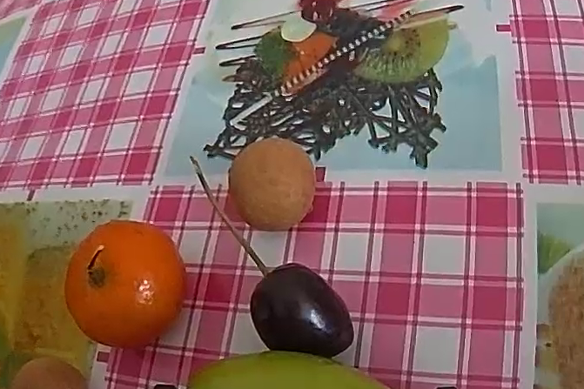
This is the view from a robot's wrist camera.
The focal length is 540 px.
estimated width of the brown fruit near (272, 174) (inches) = 1.0
depth to the brown fruit near (272, 174) (inches) = 5.7
